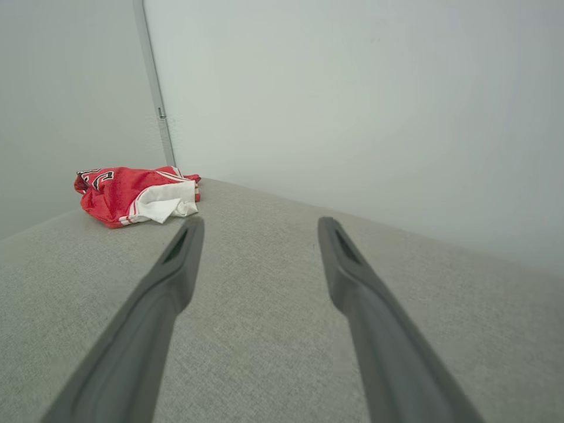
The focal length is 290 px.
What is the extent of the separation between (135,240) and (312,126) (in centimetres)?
42.5

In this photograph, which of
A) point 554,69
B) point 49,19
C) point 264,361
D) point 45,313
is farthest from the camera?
point 49,19

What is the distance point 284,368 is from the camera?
8.58 inches

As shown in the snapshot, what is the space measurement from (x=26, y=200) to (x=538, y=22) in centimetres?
103.6

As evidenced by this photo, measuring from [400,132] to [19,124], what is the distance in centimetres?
83.3

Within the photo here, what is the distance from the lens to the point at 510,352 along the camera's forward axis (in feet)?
0.764

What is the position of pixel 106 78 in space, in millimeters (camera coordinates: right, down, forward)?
(-483, -367, 734)

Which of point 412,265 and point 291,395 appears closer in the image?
point 291,395

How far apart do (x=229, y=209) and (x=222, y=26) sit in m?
0.480

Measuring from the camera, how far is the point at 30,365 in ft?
0.724

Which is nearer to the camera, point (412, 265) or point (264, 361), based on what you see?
point (264, 361)

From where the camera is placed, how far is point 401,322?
68mm

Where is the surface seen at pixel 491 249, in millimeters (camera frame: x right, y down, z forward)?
(355, 64, 509)

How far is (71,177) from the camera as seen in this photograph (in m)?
0.723

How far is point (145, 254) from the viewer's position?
34.6 cm

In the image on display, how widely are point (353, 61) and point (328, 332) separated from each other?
0.478 meters

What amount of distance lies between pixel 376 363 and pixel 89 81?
912 millimetres

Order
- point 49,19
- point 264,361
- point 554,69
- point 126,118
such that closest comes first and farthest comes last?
1. point 264,361
2. point 554,69
3. point 49,19
4. point 126,118

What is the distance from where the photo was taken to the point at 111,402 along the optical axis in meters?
0.051

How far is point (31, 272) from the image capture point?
0.324 metres

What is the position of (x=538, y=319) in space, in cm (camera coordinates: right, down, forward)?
(22.9, 9.6, 26.5)

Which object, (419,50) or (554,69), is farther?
(419,50)

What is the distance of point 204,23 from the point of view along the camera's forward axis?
0.686m
